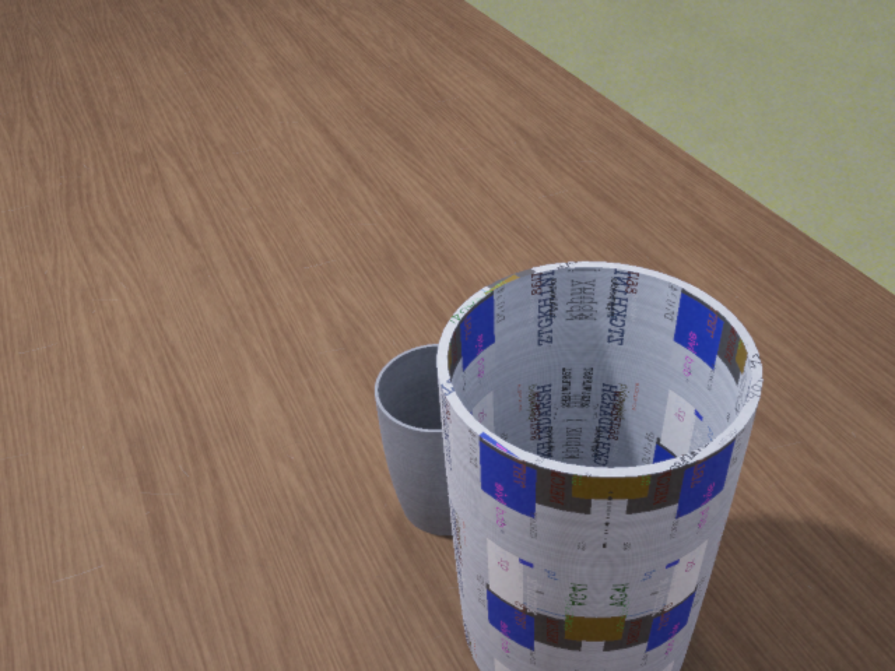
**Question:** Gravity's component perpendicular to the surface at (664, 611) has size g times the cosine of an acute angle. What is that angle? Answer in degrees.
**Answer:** Roughly 88°.

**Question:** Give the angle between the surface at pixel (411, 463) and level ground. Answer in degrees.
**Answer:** Roughly 88°.

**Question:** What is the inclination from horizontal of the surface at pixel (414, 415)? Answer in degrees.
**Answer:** Roughly 86°.

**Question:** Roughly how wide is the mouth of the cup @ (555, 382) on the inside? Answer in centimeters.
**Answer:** Roughly 8 cm.

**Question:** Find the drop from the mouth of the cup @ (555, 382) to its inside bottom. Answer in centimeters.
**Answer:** Roughly 12 cm.

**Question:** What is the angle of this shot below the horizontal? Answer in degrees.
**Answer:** Roughly 40°.

